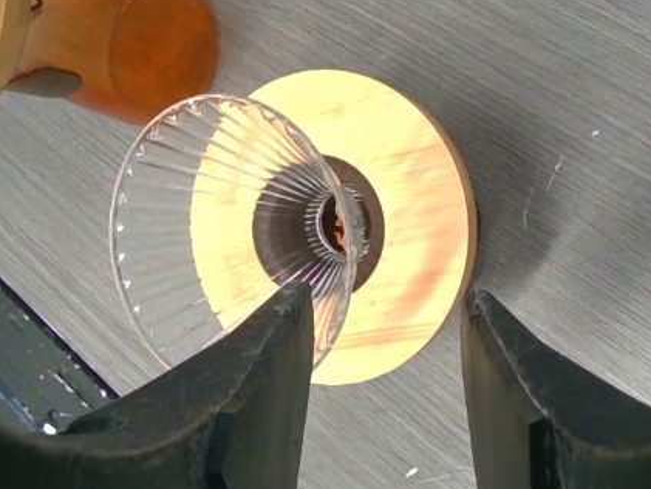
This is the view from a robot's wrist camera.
Q1. Along the viewing direction, how far away is the surface at (x=572, y=90), in centimeters?
A1. About 29.6 cm from the camera.

Q2. Can you estimate how far the surface at (x=56, y=395) is from the surface at (x=517, y=285), in centimeters?
A2. It comes to 32.3 cm.

Q3. which one is more distant the surface at (x=183, y=390) or the surface at (x=381, y=322)
A3. That would be the surface at (x=381, y=322).

Q4. Say which is more distant from the camera: the surface at (x=56, y=395) or the surface at (x=503, y=189).
A4. Looks like the surface at (x=56, y=395).

Q5. How far does the camera sit from the surface at (x=207, y=253), in centimeters?
A5. Looks like 28.4 cm.

Q6. Determine whether the surface at (x=517, y=285) is located at a distance greater than 60 cm from the camera. Return a boolean.
A6. false

Q7. Please determine how far apart the surface at (x=503, y=189) and the surface at (x=381, y=322) are. [centimeters]
A7. Around 10.9 cm, point to point.

Q8. Find the distance between the surface at (x=207, y=253) and the surface at (x=572, y=90). [centimeters]
A8. They're about 17.8 cm apart.

